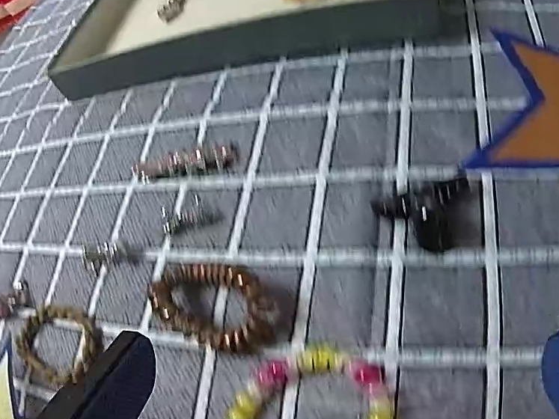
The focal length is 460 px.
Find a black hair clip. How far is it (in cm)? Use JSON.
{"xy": [423, 205], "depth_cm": 19.1}
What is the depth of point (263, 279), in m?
0.203
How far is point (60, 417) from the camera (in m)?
0.068
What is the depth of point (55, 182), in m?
0.274
